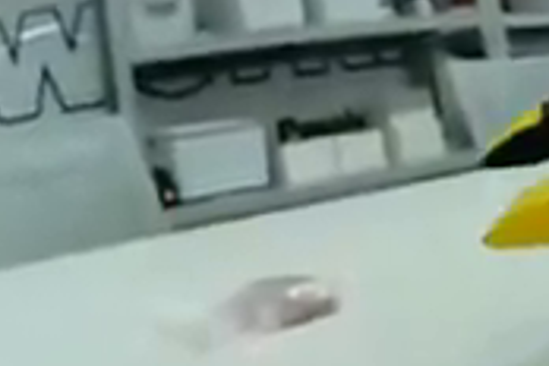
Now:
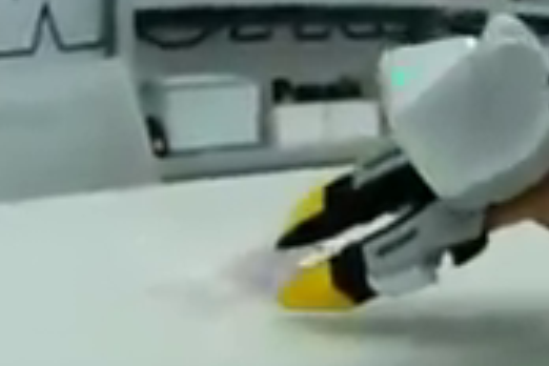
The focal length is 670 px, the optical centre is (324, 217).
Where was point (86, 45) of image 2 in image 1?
[89, 104]
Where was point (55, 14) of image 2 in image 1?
[55, 75]
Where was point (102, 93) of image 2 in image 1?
[109, 148]
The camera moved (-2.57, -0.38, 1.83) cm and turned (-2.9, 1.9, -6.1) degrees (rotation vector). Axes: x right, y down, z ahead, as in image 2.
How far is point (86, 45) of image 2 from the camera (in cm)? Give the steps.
In image 1: (89, 104)
Lens distortion: too large to triangulate
Depth ≈ 278.6 cm
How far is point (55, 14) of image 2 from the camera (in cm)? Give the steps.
In image 1: (55, 75)
Lens distortion: too large to triangulate
Depth ≈ 269.9 cm
